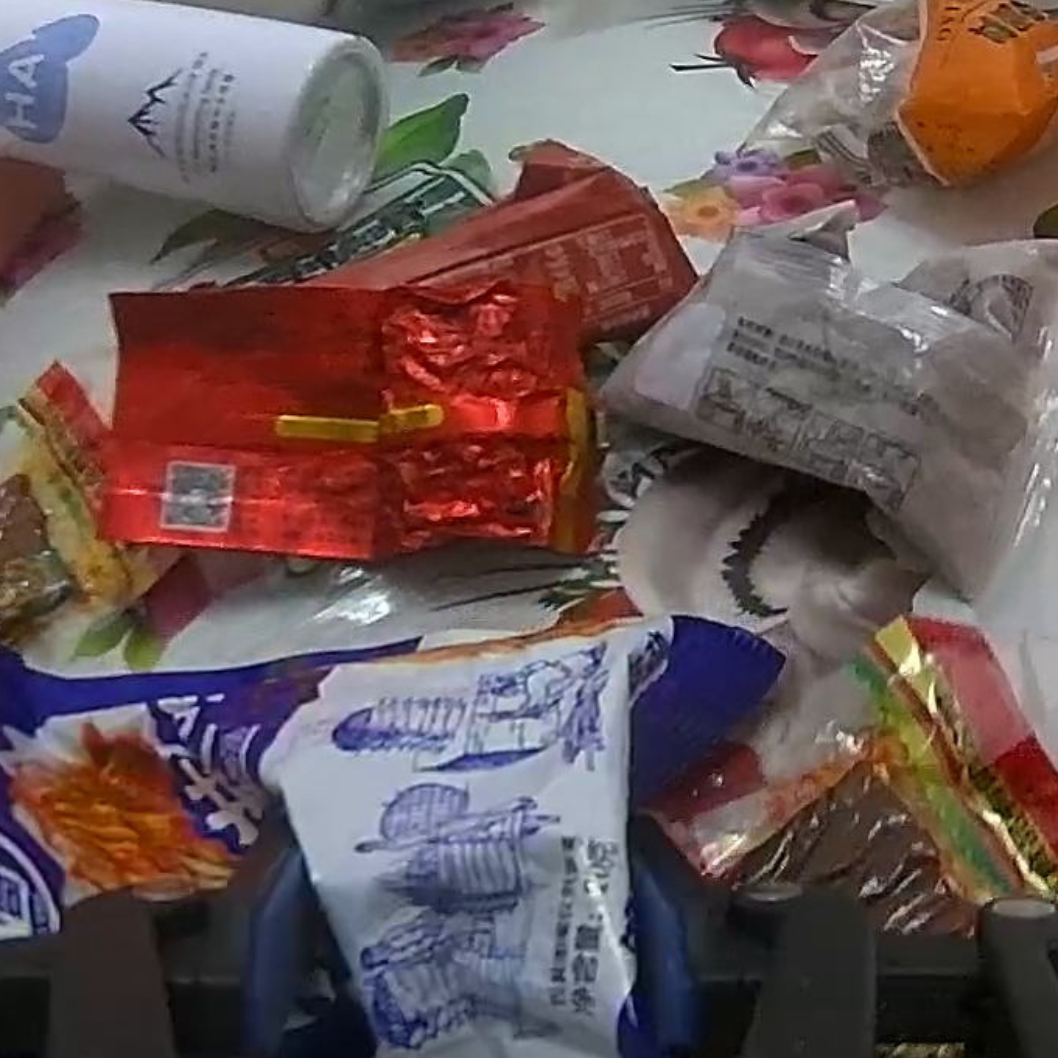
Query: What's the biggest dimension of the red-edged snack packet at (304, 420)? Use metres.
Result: 0.097 metres
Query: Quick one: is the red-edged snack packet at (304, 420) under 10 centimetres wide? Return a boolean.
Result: true
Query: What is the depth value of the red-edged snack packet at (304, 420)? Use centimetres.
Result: 22.5 centimetres
